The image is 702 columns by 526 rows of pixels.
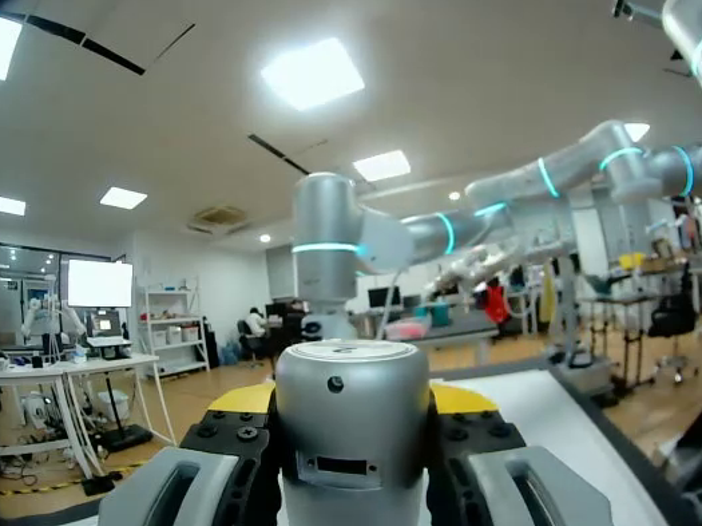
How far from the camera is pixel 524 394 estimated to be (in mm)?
480

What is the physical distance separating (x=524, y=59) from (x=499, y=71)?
0.270 m

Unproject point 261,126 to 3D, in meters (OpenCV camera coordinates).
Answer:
(-0.829, -1.253, 2.303)

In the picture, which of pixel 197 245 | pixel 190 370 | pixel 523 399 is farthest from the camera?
pixel 197 245

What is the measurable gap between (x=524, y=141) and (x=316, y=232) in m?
3.614

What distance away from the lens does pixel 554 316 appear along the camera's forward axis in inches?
68.19

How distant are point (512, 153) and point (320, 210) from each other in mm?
3807

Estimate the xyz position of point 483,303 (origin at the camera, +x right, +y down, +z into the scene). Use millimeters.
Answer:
(2056, 625, 4047)

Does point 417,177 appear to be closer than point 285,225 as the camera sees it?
Yes

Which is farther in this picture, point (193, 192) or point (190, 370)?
point (190, 370)

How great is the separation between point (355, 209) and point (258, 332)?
557.8cm

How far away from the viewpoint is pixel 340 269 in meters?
0.394

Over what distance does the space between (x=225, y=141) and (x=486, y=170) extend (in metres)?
3.458

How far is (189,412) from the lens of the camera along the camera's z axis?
7.525 ft

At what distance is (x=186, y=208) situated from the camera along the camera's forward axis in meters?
3.676

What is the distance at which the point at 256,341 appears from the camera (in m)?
4.997

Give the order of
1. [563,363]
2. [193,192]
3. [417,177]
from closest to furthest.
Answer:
[563,363] → [193,192] → [417,177]

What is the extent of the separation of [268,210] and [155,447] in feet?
12.220

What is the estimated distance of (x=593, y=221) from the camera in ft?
12.958

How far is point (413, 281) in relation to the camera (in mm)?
5382

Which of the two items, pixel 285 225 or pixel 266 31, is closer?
pixel 266 31

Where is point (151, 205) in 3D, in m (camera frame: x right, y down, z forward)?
(-2.884, -0.831, 3.304)

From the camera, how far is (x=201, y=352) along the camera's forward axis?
450.7cm
